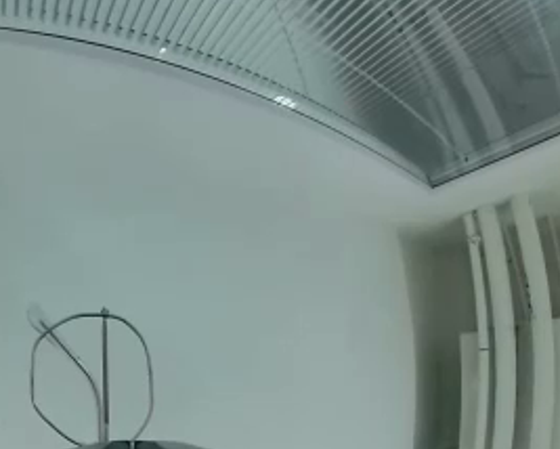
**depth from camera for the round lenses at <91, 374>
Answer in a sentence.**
The picture puts the round lenses at <91, 374> at a depth of 498 millimetres.

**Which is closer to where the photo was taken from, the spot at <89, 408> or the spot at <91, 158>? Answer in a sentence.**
For the spot at <89, 408> versus the spot at <91, 158>, closer to the camera is the spot at <89, 408>.

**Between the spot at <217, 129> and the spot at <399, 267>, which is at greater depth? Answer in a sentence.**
Checking the spot at <217, 129> against the spot at <399, 267>, the farther from the camera turns out to be the spot at <399, 267>.

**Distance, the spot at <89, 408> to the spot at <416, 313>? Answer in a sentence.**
The distance from the spot at <89, 408> to the spot at <416, 313> is 1450 millimetres.

